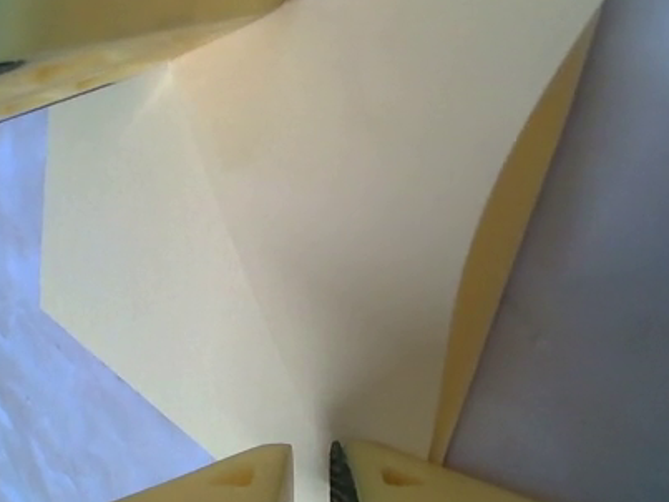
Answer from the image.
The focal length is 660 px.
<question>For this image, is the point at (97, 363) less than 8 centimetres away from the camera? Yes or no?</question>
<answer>No</answer>
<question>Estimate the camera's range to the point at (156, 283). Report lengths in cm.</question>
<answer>11.6</answer>
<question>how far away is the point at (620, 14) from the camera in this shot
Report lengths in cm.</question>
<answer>6.2</answer>
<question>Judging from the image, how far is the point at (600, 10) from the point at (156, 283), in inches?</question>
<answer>3.3</answer>
